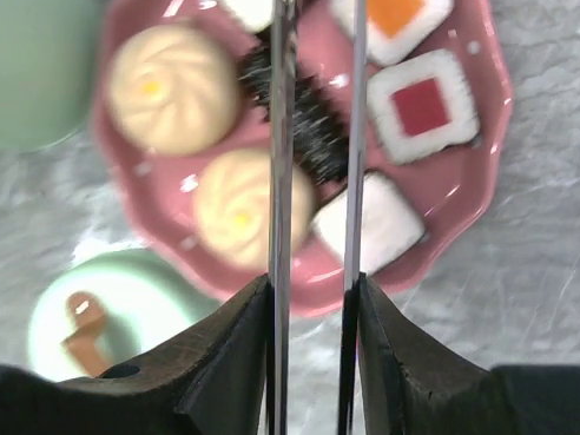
In this photo, of the spot at 177,342 and the spot at 549,432, the one closer to the camera is the spot at 549,432.
From the lens, the spot at 7,416 is about 3.7 centimetres away.
The spot at 212,132 appears at a camera distance of 21.8 centimetres.
Weighing the spot at 200,419 against the spot at 190,70 for camera distance, the nearer is the spot at 200,419.
The spot at 454,158 appears at a camera distance of 21.8 centimetres.
